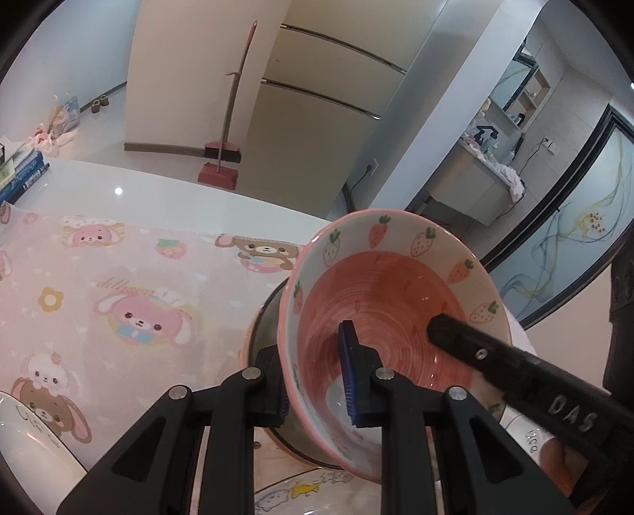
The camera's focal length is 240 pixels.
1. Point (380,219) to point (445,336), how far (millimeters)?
73 mm
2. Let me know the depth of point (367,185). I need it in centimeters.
144.8 cm
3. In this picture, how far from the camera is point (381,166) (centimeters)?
132.3 cm
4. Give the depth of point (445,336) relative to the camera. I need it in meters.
0.115 m
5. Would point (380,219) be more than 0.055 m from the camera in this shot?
yes
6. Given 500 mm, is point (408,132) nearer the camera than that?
no
